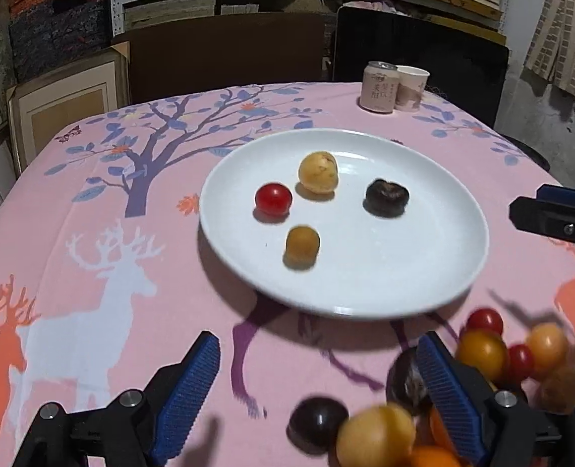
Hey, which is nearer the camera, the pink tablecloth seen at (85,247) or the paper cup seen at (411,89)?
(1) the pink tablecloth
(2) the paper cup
(1) the pink tablecloth
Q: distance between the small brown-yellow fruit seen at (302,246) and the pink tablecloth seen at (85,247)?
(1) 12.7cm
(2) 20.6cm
(2) 20.6cm
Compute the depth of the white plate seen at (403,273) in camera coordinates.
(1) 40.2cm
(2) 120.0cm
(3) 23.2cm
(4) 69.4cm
(3) 23.2cm
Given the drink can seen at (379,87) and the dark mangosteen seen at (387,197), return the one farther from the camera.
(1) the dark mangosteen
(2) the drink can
(2) the drink can
